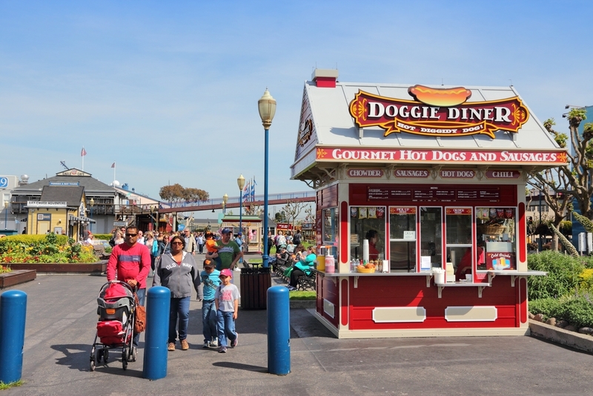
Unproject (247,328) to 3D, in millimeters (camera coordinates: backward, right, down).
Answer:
(-10977, -975, 2612)

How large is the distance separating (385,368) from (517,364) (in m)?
2.02

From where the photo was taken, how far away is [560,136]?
25.2m

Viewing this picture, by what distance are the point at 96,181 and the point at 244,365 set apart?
220 feet

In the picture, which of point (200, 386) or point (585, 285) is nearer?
point (200, 386)

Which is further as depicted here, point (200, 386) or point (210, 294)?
point (210, 294)

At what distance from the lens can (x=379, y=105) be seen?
10133mm

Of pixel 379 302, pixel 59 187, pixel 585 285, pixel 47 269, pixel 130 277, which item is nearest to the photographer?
pixel 130 277

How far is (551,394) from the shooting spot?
22.0 feet

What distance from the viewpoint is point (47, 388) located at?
6.72 meters

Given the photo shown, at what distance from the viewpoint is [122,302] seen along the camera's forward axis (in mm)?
7652

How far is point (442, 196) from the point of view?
1033 cm

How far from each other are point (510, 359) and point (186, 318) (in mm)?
5139

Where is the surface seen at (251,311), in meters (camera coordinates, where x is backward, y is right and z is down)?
(-12.99, -1.07, 2.70)

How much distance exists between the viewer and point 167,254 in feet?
29.3

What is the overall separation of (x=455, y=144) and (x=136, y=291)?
621 cm

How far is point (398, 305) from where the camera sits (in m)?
10.1

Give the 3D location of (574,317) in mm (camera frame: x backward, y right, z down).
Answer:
(-9727, 4953, 2117)

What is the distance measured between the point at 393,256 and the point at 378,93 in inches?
140

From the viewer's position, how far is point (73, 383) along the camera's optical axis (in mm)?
6988

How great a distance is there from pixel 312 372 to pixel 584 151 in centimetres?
2082

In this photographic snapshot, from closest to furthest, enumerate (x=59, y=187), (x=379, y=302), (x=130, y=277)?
(x=130, y=277) → (x=379, y=302) → (x=59, y=187)
